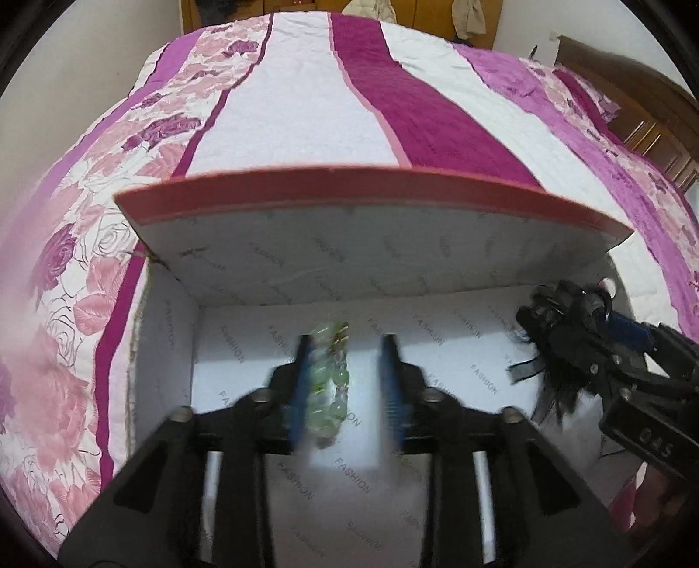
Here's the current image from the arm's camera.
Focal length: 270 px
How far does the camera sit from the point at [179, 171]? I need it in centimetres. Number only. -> 19.7
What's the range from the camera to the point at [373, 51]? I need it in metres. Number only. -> 0.585
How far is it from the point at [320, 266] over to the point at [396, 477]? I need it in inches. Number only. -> 4.2
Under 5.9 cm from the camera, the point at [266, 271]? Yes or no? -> no
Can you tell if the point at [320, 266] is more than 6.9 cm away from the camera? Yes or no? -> yes
